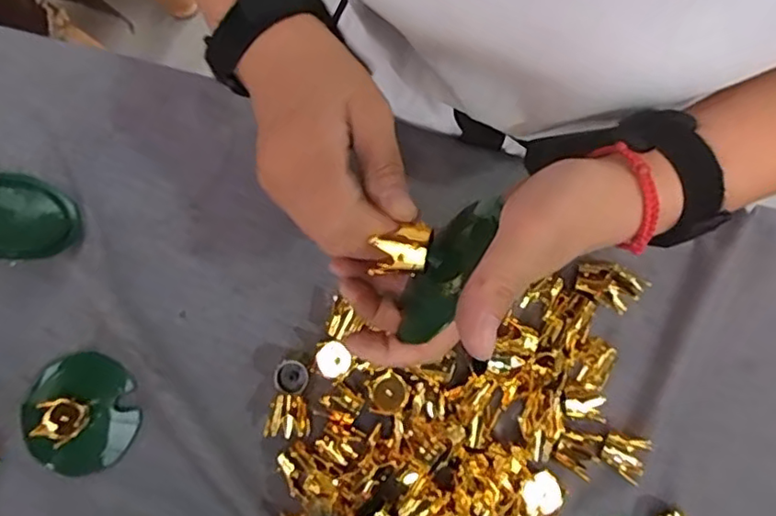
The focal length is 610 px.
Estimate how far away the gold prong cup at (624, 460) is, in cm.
39.3
